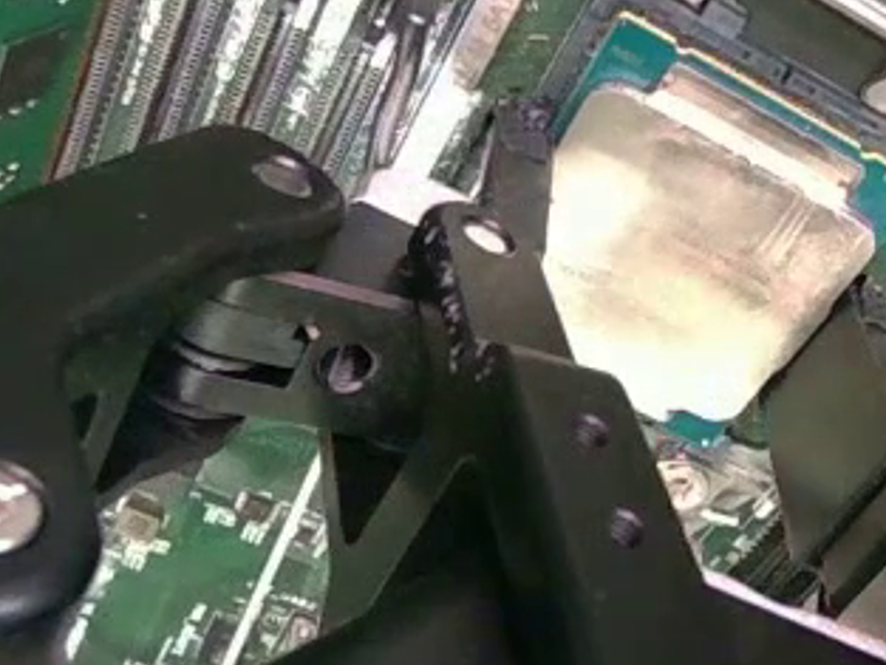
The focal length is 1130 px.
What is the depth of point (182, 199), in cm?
9.4
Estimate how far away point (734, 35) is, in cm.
13.8
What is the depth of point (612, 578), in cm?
7.3
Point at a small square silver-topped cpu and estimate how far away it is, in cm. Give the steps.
Location: (709, 239)
Endpoints: (554, 171), (814, 327)
Span in the image = √((814 − 554)² + (327 − 171)²) = 303 px
Real span ≈ 4.1 cm
Depth = focal length × real span / span in the image = 1130 × 4.1 / 303 = 15.3 cm
